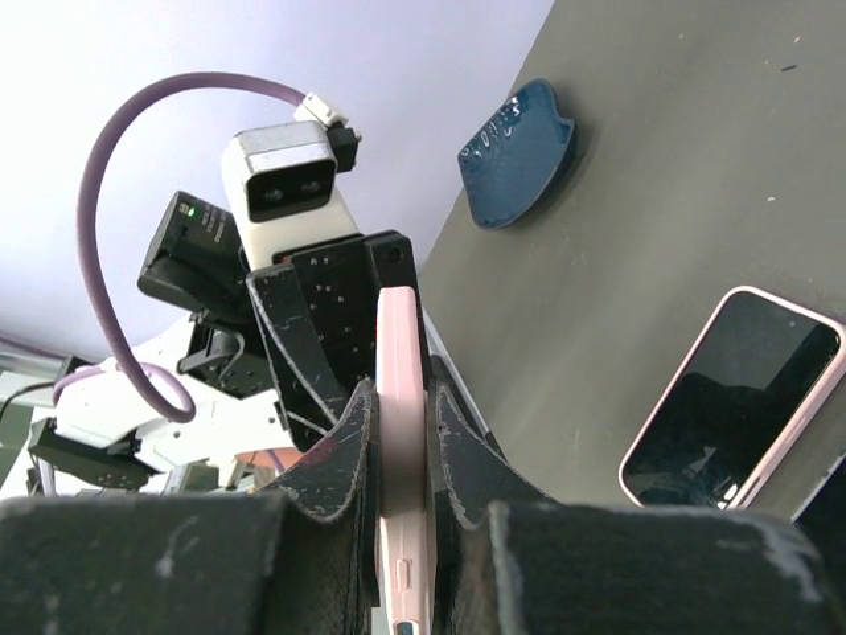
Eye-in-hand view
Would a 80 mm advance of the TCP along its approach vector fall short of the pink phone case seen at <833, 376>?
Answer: nope
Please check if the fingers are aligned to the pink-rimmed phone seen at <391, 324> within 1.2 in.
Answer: yep
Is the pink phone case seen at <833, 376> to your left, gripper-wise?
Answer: nope
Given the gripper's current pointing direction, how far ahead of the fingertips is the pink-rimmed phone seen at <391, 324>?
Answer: 1.4 cm
